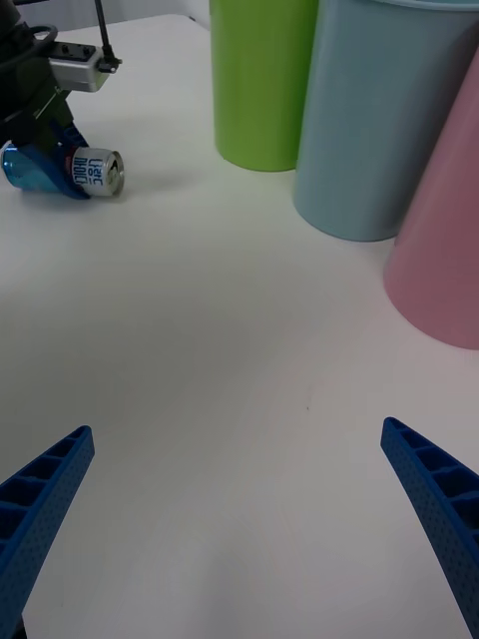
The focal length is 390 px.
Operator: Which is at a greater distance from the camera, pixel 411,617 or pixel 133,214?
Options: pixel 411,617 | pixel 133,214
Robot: pixel 133,214
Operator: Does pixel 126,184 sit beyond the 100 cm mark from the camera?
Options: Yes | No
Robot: No
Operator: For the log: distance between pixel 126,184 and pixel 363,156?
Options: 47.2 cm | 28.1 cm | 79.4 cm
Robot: 28.1 cm
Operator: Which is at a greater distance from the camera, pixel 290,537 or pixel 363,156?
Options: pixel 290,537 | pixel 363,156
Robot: pixel 363,156
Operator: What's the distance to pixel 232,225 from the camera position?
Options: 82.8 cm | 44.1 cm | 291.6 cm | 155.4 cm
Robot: 44.1 cm
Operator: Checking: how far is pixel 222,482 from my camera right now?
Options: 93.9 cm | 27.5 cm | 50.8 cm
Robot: 27.5 cm
